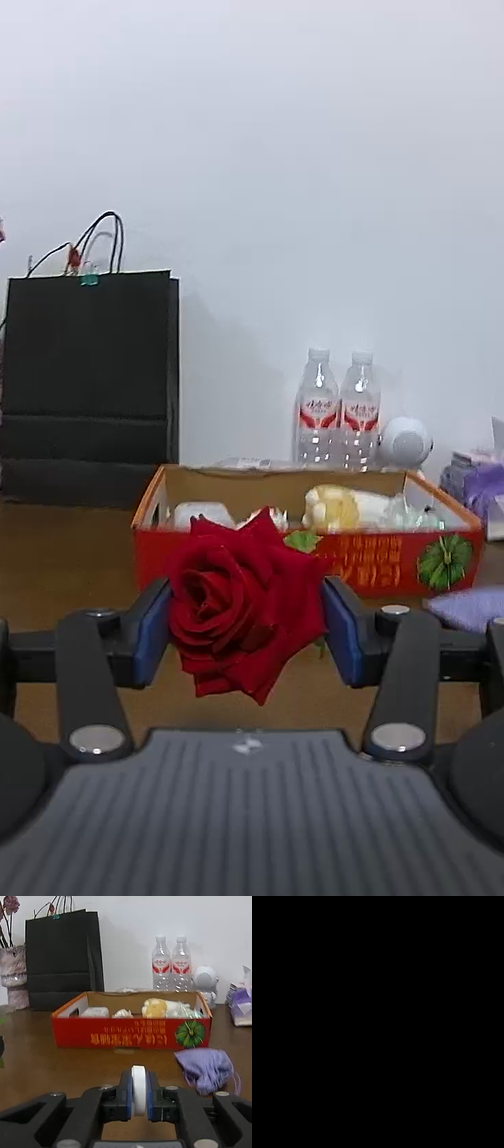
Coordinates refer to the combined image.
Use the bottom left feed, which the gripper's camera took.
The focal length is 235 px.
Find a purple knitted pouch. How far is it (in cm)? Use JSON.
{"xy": [207, 1070], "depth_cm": 31.8}
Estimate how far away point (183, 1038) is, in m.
0.444
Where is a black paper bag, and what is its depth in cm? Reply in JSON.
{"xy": [62, 958], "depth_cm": 70.5}
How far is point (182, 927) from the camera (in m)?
0.718
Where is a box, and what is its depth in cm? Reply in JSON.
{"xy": [131, 1038], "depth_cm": 45.8}
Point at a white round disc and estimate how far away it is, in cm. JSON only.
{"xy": [138, 1088], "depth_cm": 11.7}
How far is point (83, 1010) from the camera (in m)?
0.646
